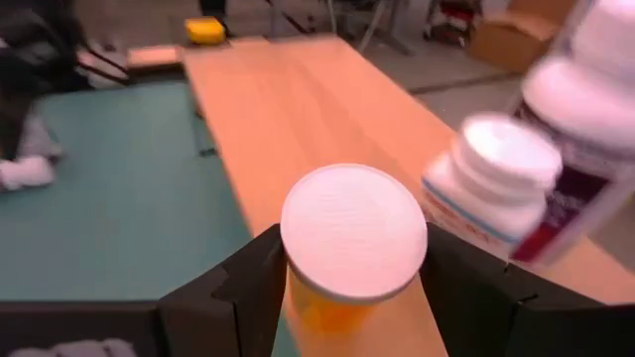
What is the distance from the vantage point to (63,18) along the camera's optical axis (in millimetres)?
445

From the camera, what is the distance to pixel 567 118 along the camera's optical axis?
0.419 ft

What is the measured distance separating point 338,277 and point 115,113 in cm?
52.7

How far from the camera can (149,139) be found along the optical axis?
1.486 ft

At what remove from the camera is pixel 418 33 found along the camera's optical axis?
3221 mm

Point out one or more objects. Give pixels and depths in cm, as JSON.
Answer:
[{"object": "white cap", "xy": [354, 233], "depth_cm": 9.2}]

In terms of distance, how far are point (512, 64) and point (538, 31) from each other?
30.0cm

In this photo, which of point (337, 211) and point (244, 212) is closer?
point (337, 211)

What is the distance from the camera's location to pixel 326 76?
32.8cm

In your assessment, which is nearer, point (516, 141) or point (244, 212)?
point (516, 141)

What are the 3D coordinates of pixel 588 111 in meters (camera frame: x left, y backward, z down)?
(-0.105, -0.123, -0.027)

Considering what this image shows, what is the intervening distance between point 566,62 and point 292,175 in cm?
15.8

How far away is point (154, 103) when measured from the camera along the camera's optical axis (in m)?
0.514

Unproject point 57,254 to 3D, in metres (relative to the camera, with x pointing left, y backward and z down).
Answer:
(0.263, -0.318, 0.075)

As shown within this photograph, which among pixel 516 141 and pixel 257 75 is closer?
pixel 516 141

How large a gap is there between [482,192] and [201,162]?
14.92 inches

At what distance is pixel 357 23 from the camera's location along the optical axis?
10.008 ft

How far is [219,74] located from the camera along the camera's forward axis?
31.3 centimetres
